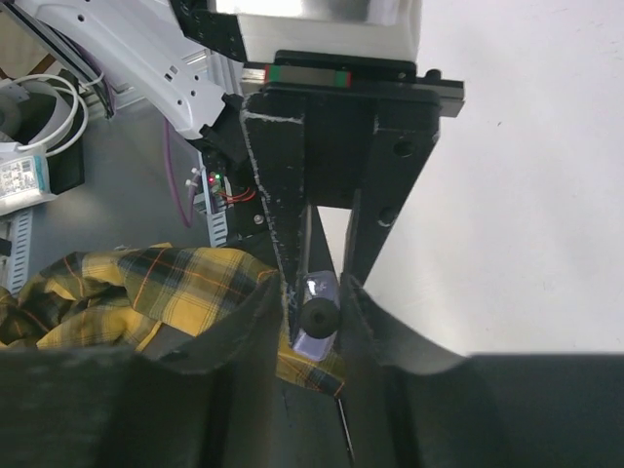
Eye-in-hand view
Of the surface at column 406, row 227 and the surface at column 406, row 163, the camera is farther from the surface at column 406, row 227.
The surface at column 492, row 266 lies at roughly 45 cm from the camera.
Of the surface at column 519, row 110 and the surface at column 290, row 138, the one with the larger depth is the surface at column 519, row 110.
